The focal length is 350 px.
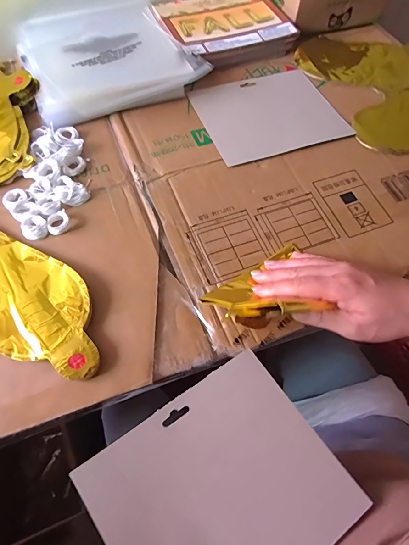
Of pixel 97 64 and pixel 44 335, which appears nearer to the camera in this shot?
pixel 44 335

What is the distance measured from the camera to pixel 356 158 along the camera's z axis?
1.609 feet

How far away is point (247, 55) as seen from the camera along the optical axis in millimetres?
585

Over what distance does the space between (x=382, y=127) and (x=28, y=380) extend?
0.56 meters

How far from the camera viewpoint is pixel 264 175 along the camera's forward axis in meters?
0.47

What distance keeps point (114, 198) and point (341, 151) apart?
31.3 centimetres

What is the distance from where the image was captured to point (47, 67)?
521 mm

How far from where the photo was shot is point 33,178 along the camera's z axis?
446 millimetres

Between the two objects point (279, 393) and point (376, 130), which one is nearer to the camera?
point (279, 393)

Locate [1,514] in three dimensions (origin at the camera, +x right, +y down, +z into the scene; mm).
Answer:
(-426, 507, 693)

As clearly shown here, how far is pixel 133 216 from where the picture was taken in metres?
0.42

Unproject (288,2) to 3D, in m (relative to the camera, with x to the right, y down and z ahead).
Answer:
(0.139, -0.449, 0.616)

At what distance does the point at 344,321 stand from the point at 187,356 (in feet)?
0.50

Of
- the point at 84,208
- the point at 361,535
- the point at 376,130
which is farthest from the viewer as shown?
the point at 376,130

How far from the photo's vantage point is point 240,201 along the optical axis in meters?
0.45

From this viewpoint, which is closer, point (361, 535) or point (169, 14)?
point (361, 535)

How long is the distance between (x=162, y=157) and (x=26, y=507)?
802 mm

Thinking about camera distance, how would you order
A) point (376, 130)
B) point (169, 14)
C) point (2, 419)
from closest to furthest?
point (2, 419)
point (376, 130)
point (169, 14)

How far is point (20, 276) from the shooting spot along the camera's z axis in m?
0.37

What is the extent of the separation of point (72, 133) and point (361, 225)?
40.0cm

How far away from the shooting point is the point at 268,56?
1.958 feet

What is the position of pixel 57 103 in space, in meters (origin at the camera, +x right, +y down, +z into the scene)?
(-0.195, -0.222, 0.470)

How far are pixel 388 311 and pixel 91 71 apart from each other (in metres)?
0.51
